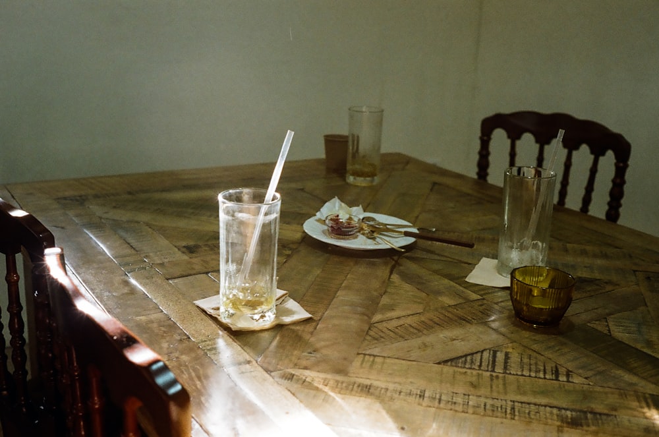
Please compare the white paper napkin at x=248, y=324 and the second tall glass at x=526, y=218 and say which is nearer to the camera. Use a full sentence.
Looking at the white paper napkin at x=248, y=324 and the second tall glass at x=526, y=218, what sits nearer the lens is the white paper napkin.
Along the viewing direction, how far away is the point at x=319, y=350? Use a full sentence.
The range from the camera to the point at x=319, y=350 is 1055 mm.
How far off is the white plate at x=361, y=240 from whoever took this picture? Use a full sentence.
Along the camera's viewing axis, the white plate at x=361, y=240 is 1356 mm out.
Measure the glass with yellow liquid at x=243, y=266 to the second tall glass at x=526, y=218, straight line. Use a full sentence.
From the glass with yellow liquid at x=243, y=266 to the second tall glass at x=526, y=218 it is 388 mm.
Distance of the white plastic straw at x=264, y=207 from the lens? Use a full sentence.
The white plastic straw at x=264, y=207 lies at roughly 1091 mm from the camera.
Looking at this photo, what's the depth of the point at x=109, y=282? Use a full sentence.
The point at x=109, y=282 has a depth from the camera of 1192 mm.
